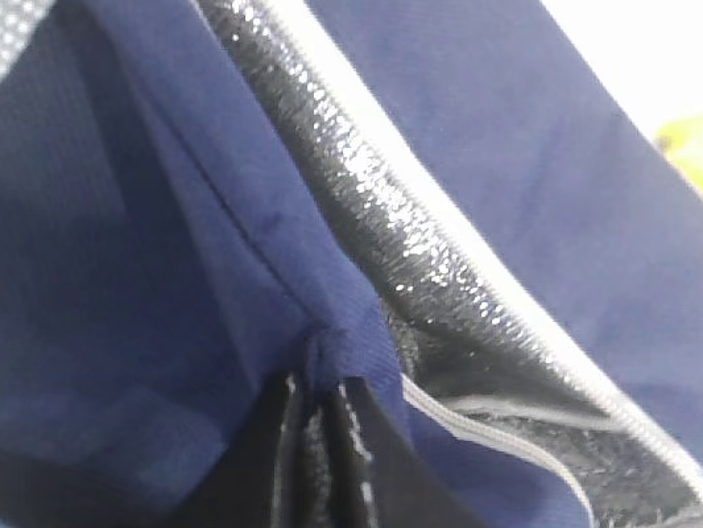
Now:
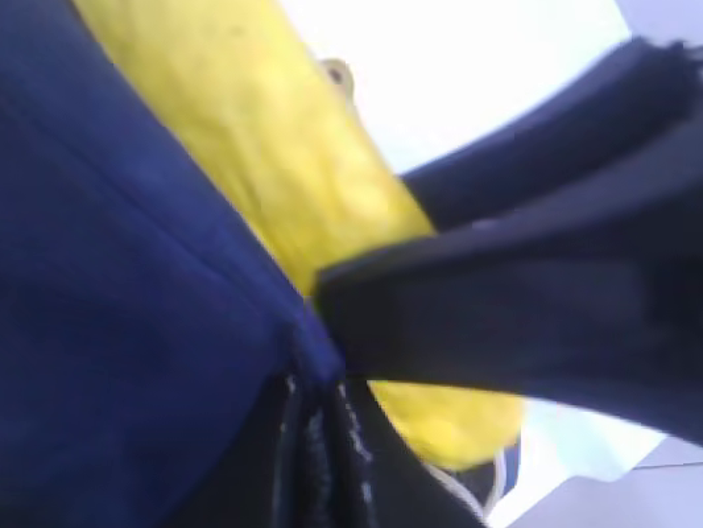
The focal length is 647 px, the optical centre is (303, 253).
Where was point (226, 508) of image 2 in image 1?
on the gripper
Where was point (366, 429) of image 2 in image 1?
on the gripper
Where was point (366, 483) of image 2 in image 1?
on the gripper
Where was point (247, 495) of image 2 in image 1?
on the gripper
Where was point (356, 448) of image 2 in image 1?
on the gripper
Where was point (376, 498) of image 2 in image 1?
on the gripper
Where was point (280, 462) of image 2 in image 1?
on the gripper
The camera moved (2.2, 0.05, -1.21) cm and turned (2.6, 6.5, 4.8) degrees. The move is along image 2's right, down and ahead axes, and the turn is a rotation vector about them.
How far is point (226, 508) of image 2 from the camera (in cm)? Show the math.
In image 1: it moves with the camera, so can't triangulate
Depth ≈ 8.1 cm
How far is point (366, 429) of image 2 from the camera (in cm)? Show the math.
In image 1: it moves with the camera, so can't triangulate
Depth ≈ 10.2 cm
